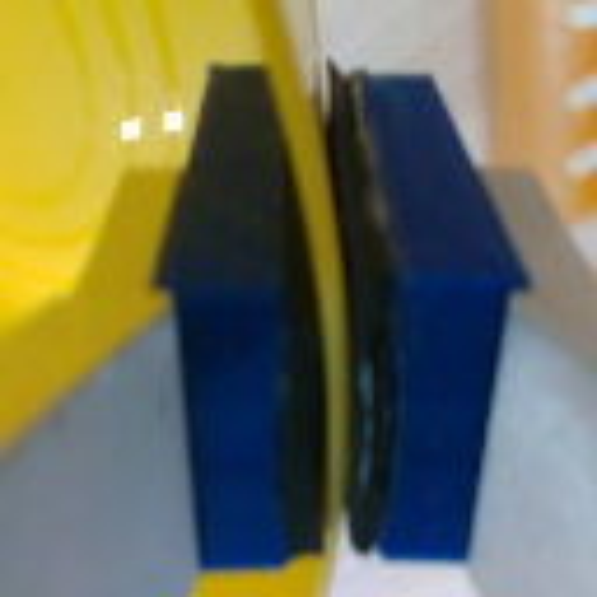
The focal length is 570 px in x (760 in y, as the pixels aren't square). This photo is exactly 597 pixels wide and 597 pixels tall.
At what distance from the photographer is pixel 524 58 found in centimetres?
14.9

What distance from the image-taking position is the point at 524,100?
0.506 ft

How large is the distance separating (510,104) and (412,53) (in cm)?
2.9

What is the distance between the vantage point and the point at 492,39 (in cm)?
15.4

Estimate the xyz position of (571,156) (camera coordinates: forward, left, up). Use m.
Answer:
(0.157, -0.074, 0.029)

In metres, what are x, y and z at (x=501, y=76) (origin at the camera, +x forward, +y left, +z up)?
(0.156, -0.054, 0.044)

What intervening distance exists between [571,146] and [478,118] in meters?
0.028

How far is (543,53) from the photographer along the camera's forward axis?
0.147 meters

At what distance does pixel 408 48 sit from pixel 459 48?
15 millimetres

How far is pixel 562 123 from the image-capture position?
0.154 metres

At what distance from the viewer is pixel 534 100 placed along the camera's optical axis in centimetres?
15.3

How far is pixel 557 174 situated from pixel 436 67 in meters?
0.040

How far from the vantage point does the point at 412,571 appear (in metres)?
0.278

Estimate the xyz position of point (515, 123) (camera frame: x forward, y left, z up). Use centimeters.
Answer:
(15.9, -5.9, 3.6)

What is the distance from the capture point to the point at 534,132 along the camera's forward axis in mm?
157

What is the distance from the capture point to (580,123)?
0.502ft
